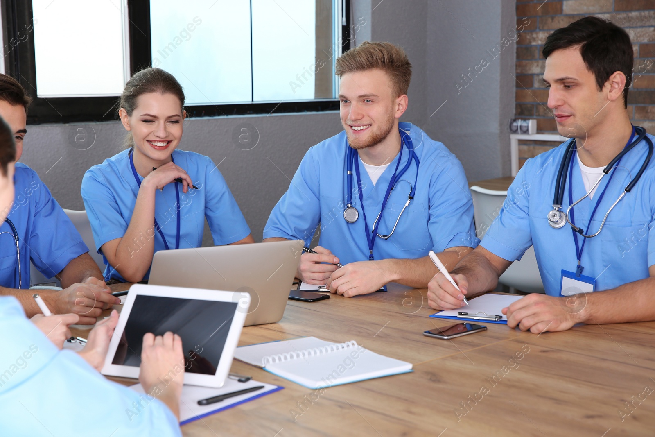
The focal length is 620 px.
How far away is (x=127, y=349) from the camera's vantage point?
119 centimetres

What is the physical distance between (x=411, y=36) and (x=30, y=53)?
2.45m

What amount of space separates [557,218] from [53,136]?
211cm

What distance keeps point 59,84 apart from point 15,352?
7.81 ft

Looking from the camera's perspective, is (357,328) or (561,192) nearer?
(357,328)

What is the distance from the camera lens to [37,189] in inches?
77.2

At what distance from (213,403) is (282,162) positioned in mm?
2720

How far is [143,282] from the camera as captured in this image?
2025 millimetres

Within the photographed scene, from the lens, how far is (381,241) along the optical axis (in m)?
2.29

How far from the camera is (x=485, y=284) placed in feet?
5.97

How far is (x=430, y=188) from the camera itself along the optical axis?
2236 millimetres

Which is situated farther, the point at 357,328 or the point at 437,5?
the point at 437,5

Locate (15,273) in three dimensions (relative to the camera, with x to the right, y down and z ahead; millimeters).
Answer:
(-971, 172, 1945)

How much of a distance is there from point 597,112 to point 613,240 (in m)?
0.38

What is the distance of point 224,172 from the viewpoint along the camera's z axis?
341cm

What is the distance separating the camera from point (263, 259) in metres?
1.47

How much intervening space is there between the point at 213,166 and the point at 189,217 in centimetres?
23

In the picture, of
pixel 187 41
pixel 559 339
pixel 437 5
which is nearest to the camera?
pixel 559 339

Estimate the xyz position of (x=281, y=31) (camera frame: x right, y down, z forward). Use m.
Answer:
(-0.28, -1.13, 3.79)

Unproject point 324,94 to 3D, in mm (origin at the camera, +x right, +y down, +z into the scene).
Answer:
(-17, -811, 4082)

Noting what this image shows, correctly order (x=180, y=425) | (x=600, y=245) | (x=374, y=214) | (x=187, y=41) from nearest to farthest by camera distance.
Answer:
1. (x=180, y=425)
2. (x=600, y=245)
3. (x=374, y=214)
4. (x=187, y=41)

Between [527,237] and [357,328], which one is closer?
[357,328]

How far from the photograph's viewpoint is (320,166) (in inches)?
93.5
